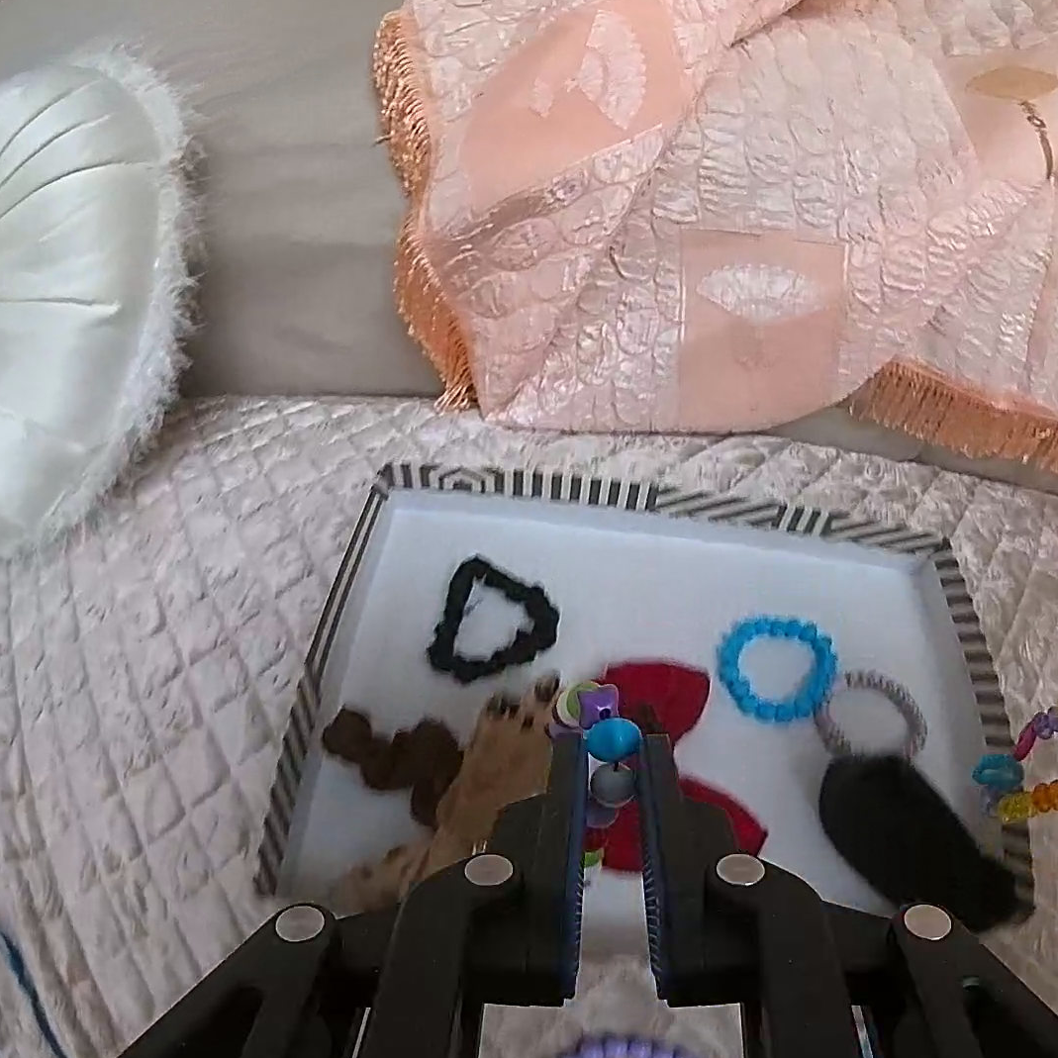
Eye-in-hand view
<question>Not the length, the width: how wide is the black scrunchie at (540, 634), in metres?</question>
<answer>~0.051 metres.</answer>
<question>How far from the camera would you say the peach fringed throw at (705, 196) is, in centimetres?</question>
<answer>~29.4 centimetres.</answer>
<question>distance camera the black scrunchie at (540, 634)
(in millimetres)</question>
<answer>~291 millimetres.</answer>
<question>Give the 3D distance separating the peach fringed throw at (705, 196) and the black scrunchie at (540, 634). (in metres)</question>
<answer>~0.269 metres.</answer>
